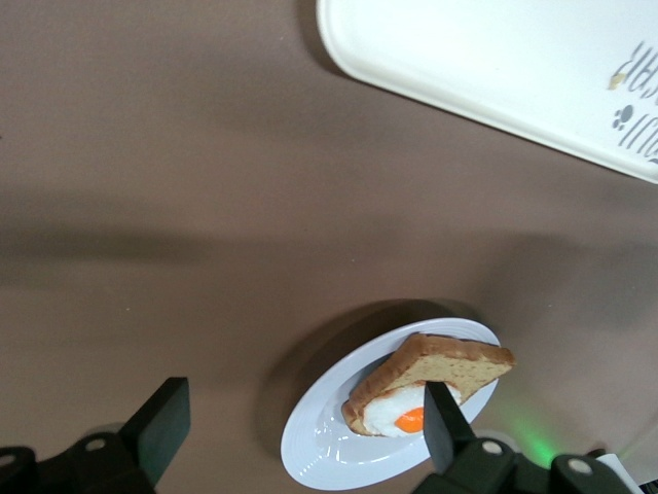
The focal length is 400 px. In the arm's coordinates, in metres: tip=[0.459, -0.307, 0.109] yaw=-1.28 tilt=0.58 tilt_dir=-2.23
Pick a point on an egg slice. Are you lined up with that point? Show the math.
Egg slice: at (387, 414)
Where the gripper would land: (250, 260)
Error right in the image ≈ 0.092 m
Error up in the image ≈ -0.160 m
Image right, in the arm's axes = (cos(yaw), sin(yaw)) = (cos(-1.28), sin(-1.28)) = (0.287, -0.958)
Image up, in the arm's axes = (-sin(yaw), cos(yaw)) = (0.958, 0.287)
Move = error right × image right + error up × image up = 0.092 × (0.287, -0.958) + (-0.160) × (0.958, 0.287) = (-0.127, -0.134) m
New position = tip + move = (0.459, -0.307) + (-0.127, -0.134) = (0.332, -0.441) m
Length of the move = √((-0.127)² + (-0.134)²) = 0.185 m
Lined up (within 0.02 m)? 0.185 ≥ 0.02, so no
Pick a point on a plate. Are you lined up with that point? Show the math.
Plate: at (329, 454)
Where the gripper would land: (250, 260)
Error right in the image ≈ 0.044 m
Error up in the image ≈ -0.213 m
Image right, in the arm's axes = (cos(yaw), sin(yaw)) = (cos(-1.28), sin(-1.28)) = (0.287, -0.958)
Image up, in the arm's axes = (-sin(yaw), cos(yaw)) = (0.958, 0.287)
Move = error right × image right + error up × image up = 0.044 × (0.287, -0.958) + (-0.213) × (0.958, 0.287) = (-0.191, -0.103) m
New position = tip + move = (0.459, -0.307) + (-0.191, -0.103) = (0.268, -0.410) m
Length of the move = √((-0.191)² + (-0.103)²) = 0.217 m
Lined up (within 0.02 m)? 0.217 ≥ 0.02, so no
